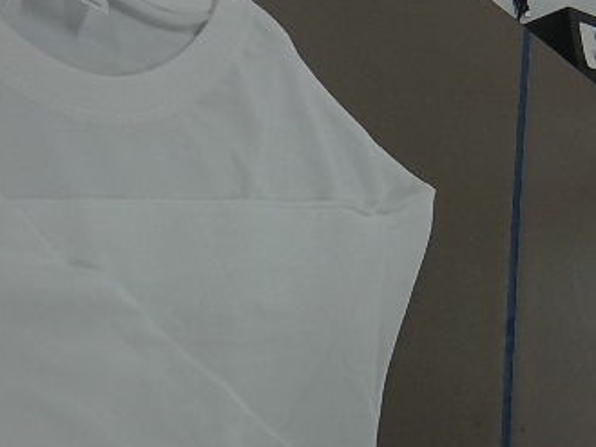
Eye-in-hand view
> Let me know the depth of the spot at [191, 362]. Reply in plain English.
Seen from the camera, the spot at [191, 362] lies at a depth of 43.8 cm.
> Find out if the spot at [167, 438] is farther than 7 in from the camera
Yes
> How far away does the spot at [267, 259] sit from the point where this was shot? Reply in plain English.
The spot at [267, 259] appears at a camera distance of 48.6 cm.
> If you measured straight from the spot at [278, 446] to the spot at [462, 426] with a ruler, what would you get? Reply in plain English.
The vector from the spot at [278, 446] to the spot at [462, 426] has a length of 17.3 cm.
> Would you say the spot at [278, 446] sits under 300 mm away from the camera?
No
